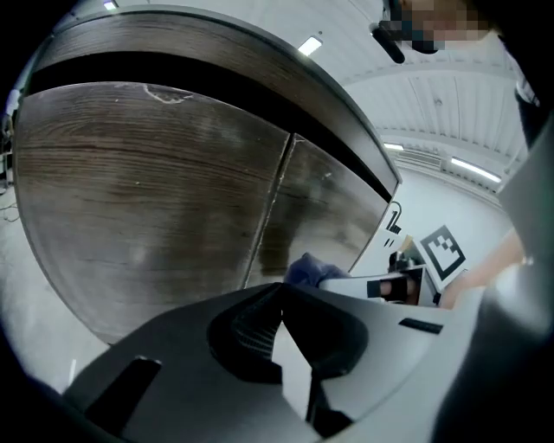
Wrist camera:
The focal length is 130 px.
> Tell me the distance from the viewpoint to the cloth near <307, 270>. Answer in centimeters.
15.7 centimeters
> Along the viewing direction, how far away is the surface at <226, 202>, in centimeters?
13.1 centimeters
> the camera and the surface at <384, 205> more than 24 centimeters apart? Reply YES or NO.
YES
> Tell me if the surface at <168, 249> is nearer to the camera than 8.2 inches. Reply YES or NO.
YES
